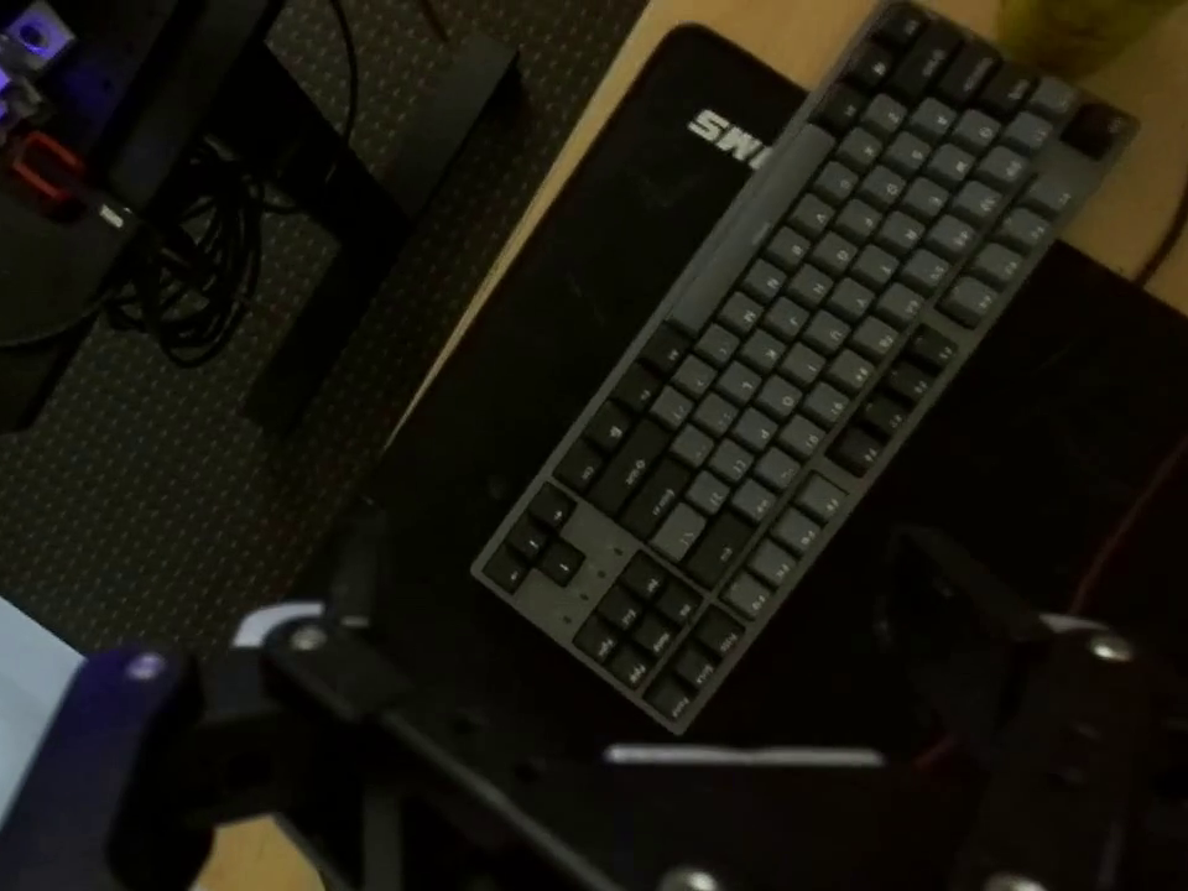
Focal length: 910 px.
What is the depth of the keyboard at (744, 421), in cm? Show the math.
Actual size ~ 34.6 cm
Opposite edges: (572, 653), (1012, 62)
Size in pixels = sqrt((1012 - 572)**2 + (653 - 62)**2) = 737 px
Depth = focal length * actual size / size in pixels = 910 * 34.6 / 737 = 42.7 cm
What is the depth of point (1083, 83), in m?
0.446
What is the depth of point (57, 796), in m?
0.086
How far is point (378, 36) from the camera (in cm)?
130.9
